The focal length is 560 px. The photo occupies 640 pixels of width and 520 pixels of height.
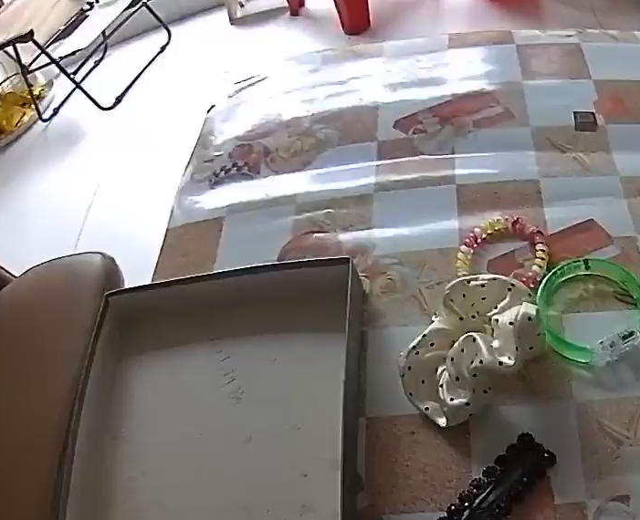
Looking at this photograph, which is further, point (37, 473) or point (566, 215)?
point (37, 473)

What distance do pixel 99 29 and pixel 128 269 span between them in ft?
3.347

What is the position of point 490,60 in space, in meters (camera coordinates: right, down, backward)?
(0.155, -0.205, -0.522)

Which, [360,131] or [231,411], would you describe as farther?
[360,131]

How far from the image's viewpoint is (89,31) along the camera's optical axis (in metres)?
1.836

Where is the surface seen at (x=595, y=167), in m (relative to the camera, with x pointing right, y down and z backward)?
(0.218, -0.084, -0.419)

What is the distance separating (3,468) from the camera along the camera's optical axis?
0.582 meters

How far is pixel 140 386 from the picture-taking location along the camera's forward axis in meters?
0.417

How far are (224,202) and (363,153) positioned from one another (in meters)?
0.132

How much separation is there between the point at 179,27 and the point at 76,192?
0.876 metres

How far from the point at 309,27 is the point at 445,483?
69.89 inches

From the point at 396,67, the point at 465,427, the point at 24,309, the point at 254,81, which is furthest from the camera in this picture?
the point at 24,309

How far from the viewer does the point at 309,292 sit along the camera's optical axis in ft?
1.345

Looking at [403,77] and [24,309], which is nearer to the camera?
[403,77]

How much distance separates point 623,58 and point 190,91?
1530 millimetres

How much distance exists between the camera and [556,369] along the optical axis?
0.328 meters

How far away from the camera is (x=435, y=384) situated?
0.334m

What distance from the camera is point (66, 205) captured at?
1646 mm

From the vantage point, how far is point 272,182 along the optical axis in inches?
19.97

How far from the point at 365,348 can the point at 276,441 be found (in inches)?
3.43

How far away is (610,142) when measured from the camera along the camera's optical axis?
430 millimetres

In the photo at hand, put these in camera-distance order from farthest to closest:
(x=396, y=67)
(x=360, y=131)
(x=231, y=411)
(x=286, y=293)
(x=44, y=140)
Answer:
1. (x=44, y=140)
2. (x=396, y=67)
3. (x=360, y=131)
4. (x=286, y=293)
5. (x=231, y=411)

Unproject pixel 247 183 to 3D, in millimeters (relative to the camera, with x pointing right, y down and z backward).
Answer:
(-68, -71, -517)
